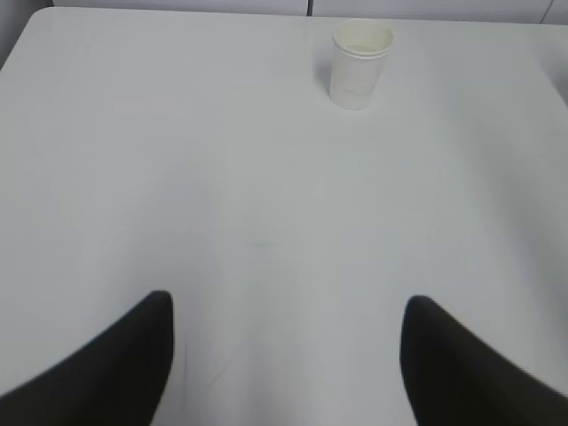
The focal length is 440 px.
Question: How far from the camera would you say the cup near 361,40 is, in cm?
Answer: 53.2 cm, roughly.

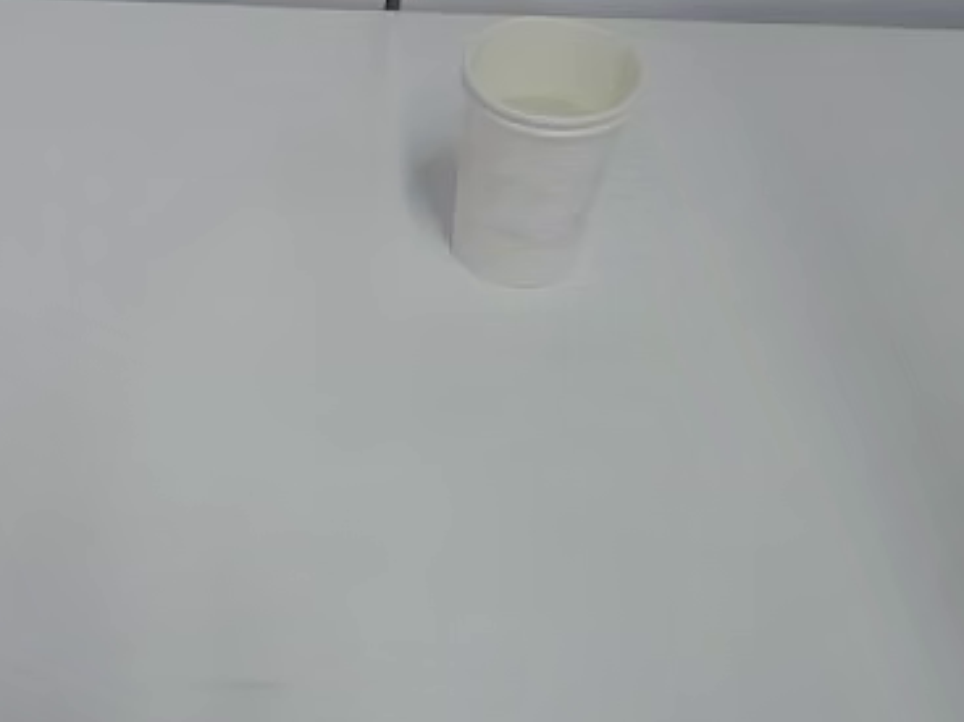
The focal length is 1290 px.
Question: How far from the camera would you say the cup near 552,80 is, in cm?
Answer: 53.1 cm, roughly.

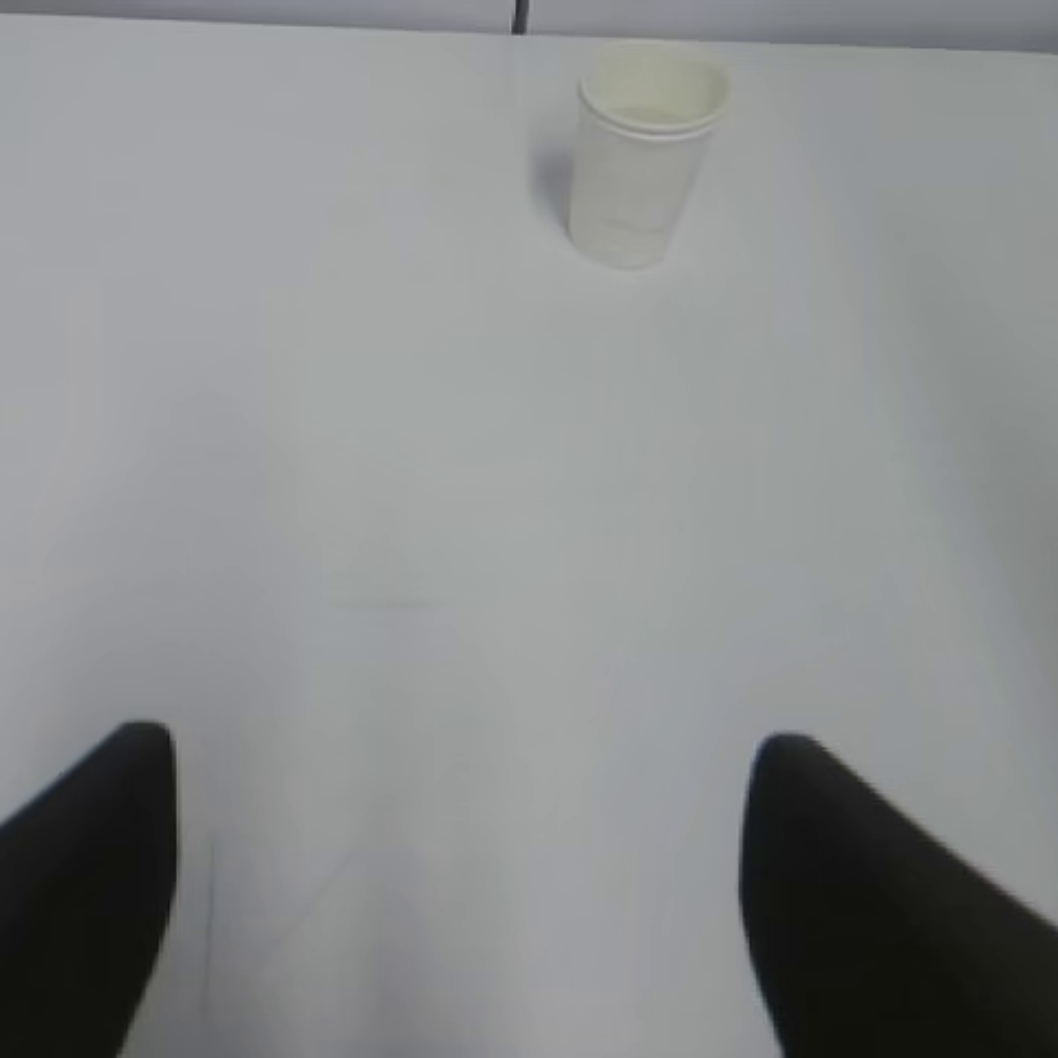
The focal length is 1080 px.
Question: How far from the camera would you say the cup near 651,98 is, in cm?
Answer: 53.1 cm, roughly.

